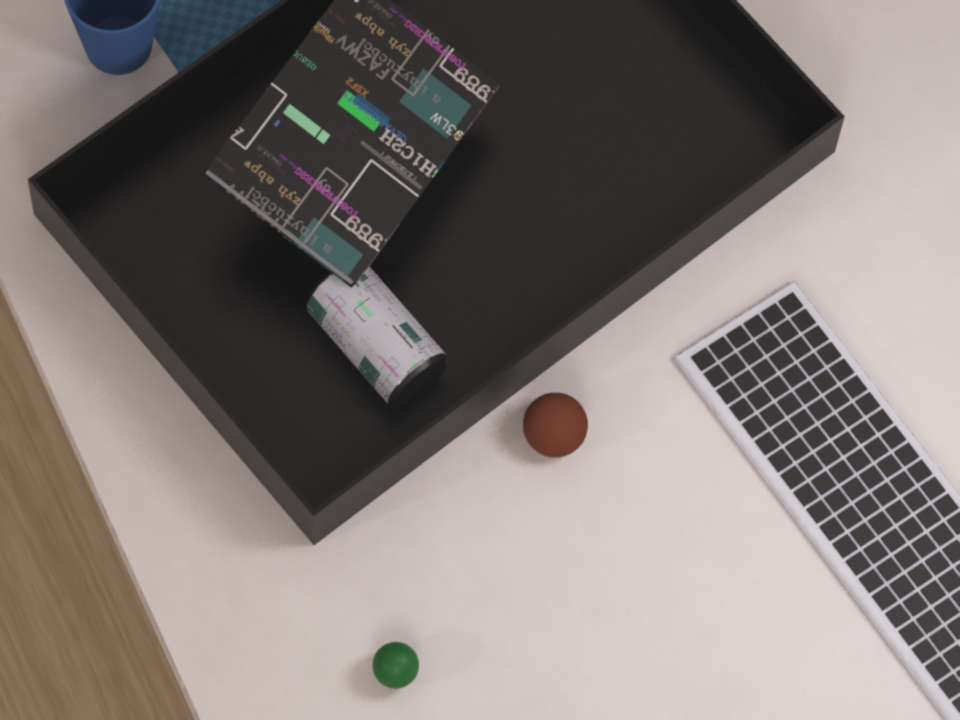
please estimate depth for pixel [231, 99]
3.54 m
Determine the distance from the cup located at [115, 32] to the keyboard located at [844, 474].
0.74 m
Give the 3D distance separating pixel [238, 368] and the ball located at [555, 424].
0.29 m
what is distance of the keyboard located at [844, 474] to the camera
3.41 m
Please report the distance between the lens and the cup located at [115, 32].
3.44 m
camera to the ball located at [555, 424] distance pls
3.37 m
